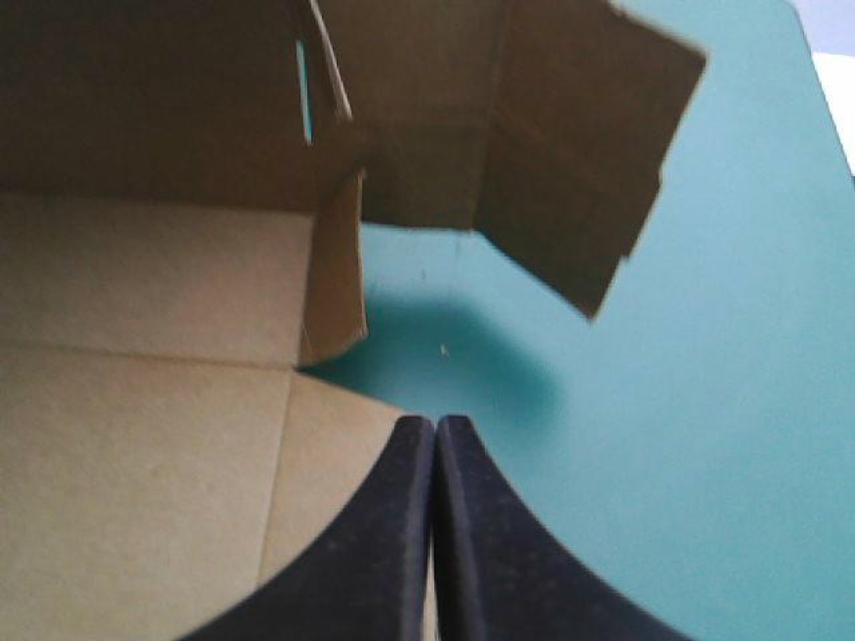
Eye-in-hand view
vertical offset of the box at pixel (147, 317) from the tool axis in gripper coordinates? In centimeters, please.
The up/down offset of the box at pixel (147, 317) from the tool axis, in the gripper's own frame, is 9 centimeters down.
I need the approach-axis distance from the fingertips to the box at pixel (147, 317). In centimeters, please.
The approach-axis offset between the TCP and the box at pixel (147, 317) is 28 centimeters.
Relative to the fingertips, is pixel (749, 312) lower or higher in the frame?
In the frame, pixel (749, 312) appears higher than the fingertips.
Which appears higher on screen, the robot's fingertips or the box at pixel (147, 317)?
The box at pixel (147, 317) is higher in the picture.
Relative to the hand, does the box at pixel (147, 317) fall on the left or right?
With the gripper as reference, the box at pixel (147, 317) sits to the left.
